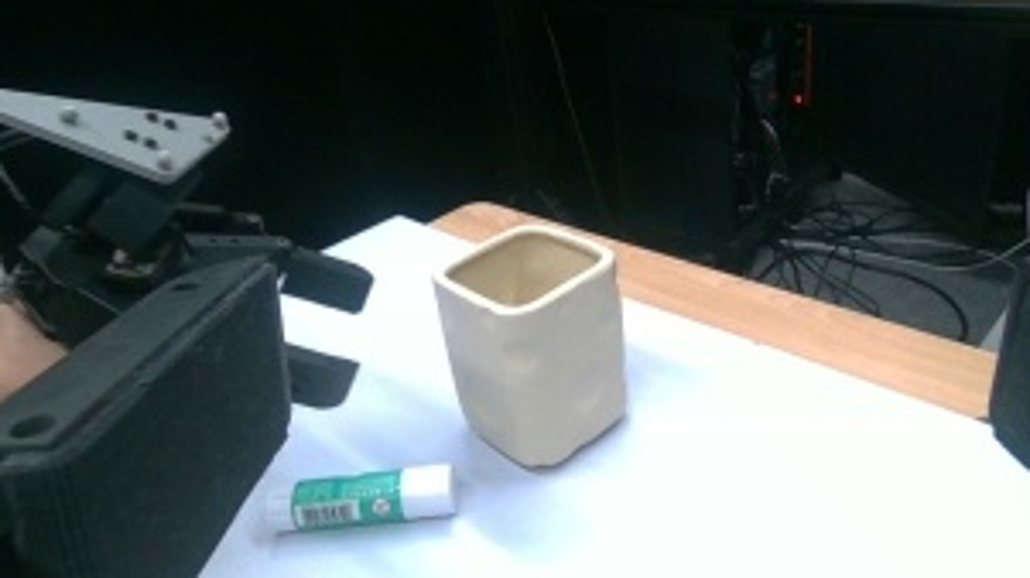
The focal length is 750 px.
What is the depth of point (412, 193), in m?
1.625
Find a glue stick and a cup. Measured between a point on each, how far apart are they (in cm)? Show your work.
Glue stick: at (395, 497), depth: about 37.7 cm
Cup: at (566, 398), depth: about 39.3 cm
Offset in the image plane: about 9.9 cm
Depth offset = 39.3 - 37.7 = 1.6 cm
Distance = sqrt(offset in the image plane^2 + depth offset^2) = sqrt(9.9^2 + 1.6^2) = 10.0 cm
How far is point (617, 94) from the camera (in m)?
1.667
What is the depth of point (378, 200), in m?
1.568
